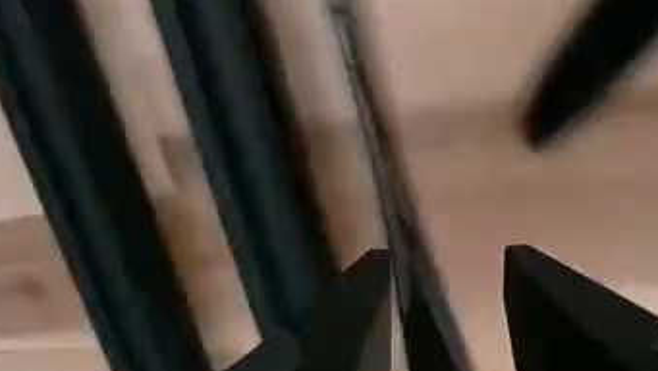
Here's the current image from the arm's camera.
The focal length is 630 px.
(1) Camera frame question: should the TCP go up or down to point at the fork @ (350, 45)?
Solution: Up.
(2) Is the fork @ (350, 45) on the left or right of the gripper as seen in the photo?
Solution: Left.
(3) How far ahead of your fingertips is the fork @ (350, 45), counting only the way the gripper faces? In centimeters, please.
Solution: 6.4 cm.
